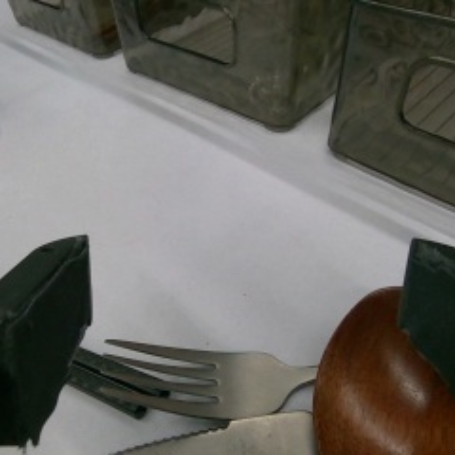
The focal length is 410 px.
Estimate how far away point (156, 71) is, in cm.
28.6
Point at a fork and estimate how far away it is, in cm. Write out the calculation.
Location: (241, 385)
Edge pixels: (205, 417), (211, 351)
Apparent size = sqrt((211 - 205)^2 + (417 - 351)^2) = 66 px
True size: about 2.2 cm
Depth = focal length * true size / apparent size = 410 * 2.2 / 66 = 13.7 cm
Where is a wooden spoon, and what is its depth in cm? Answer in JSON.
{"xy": [387, 410], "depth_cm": 11.1}
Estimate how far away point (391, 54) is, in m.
0.164
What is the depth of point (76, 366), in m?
0.150
